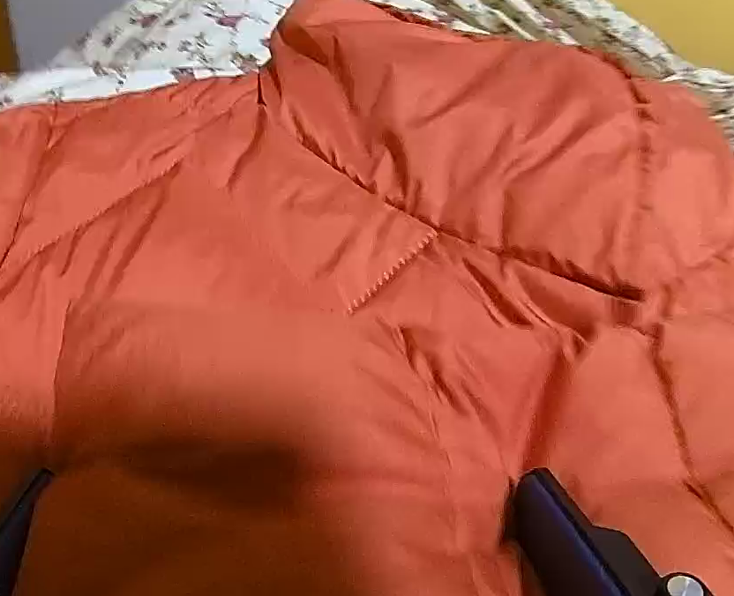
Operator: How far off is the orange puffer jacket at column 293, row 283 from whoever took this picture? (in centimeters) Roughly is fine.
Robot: 13 cm
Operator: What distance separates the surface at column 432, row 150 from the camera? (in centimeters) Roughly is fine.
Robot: 16 cm
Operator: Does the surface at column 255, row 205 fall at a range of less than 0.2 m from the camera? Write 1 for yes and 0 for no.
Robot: 1
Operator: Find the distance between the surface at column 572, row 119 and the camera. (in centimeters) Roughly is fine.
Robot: 17 cm
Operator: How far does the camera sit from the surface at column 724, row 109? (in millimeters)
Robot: 651 mm
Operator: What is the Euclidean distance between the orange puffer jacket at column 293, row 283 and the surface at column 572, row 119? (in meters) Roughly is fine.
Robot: 0.11 m
